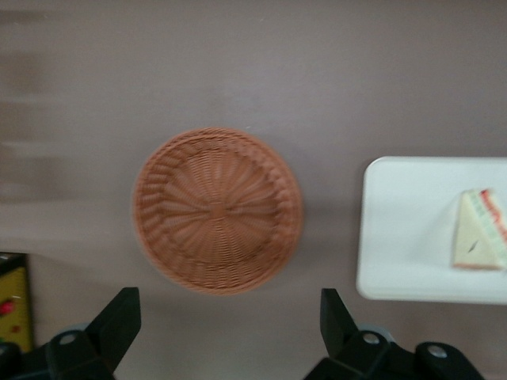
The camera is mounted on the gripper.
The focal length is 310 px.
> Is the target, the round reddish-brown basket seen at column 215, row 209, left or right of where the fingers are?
Pretty sure it's left.
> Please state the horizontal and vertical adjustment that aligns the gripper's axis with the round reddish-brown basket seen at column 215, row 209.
It's 5.8 cm to the left and 4.2 cm down.
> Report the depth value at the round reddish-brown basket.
I'd say 56.4 cm.
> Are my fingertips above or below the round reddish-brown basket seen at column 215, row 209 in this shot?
In the shot, the fingertips are below the round reddish-brown basket seen at column 215, row 209.
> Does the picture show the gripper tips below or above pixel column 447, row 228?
In the picture, the gripper tips are below pixel column 447, row 228.
